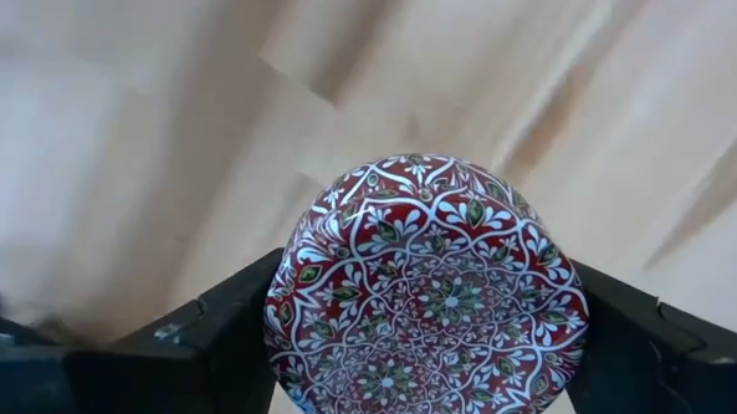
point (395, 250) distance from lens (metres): 0.08
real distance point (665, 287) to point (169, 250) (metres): 0.28
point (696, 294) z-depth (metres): 0.22
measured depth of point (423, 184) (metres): 0.08
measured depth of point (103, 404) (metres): 0.04
